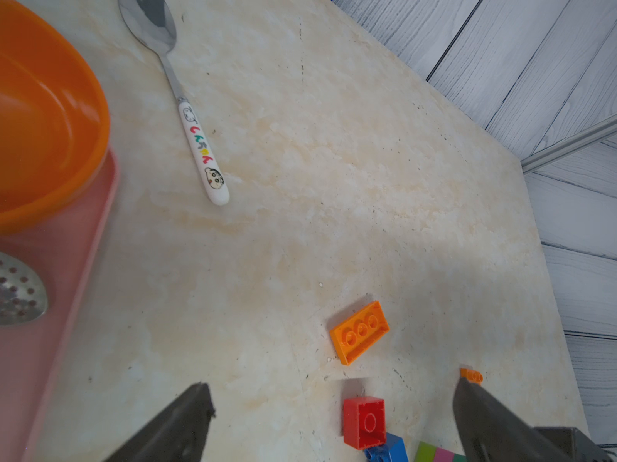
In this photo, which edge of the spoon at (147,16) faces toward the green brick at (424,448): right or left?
Right.
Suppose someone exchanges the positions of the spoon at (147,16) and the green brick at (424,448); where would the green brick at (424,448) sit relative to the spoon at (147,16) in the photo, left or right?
Left.
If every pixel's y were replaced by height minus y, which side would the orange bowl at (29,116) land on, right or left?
Left.
